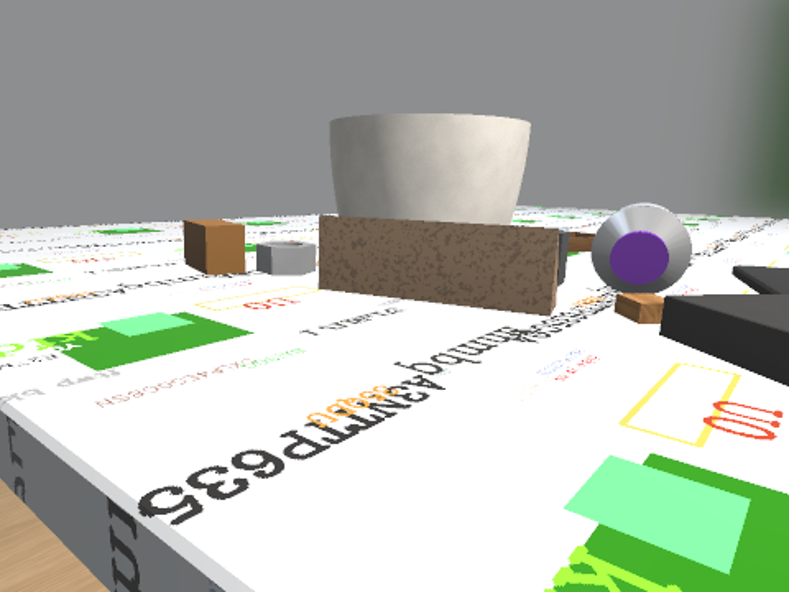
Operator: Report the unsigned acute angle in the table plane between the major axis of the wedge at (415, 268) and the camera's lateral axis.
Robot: 21°
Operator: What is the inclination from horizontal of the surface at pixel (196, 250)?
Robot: 90°
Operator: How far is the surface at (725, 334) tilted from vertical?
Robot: 0°
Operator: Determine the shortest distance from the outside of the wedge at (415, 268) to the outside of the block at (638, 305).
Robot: 3.0 cm
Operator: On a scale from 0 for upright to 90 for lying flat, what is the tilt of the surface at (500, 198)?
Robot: 10°
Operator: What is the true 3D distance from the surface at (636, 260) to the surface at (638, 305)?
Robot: 4.6 cm
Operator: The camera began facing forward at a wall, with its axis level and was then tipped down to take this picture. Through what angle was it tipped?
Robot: 12°
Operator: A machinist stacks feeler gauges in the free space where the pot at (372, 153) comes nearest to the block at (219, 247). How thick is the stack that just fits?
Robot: 8.2 cm
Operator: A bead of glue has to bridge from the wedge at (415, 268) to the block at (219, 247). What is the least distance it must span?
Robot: 7.5 cm
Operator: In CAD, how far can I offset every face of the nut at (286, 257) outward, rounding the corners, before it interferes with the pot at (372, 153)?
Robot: 3.5 cm
